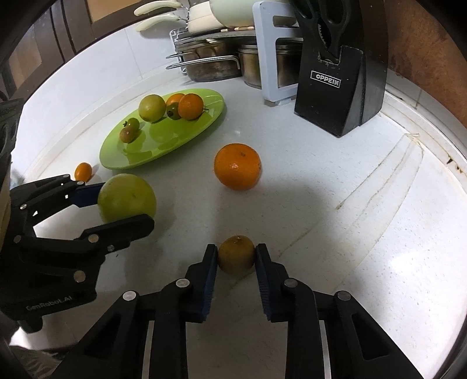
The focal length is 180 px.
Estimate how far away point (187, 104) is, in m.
0.219
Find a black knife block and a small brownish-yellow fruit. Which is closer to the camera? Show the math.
Black knife block: at (339, 96), depth ≈ 15.4 cm
Small brownish-yellow fruit: at (235, 258), depth ≈ 10.6 cm
Depths: 10.6 < 15.4
Answer: small brownish-yellow fruit
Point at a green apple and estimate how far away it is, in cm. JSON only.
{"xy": [125, 195], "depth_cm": 10.7}
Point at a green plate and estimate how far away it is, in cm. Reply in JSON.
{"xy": [158, 138], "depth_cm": 23.4}
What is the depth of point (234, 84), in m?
0.330
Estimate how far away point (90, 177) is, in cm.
22.1
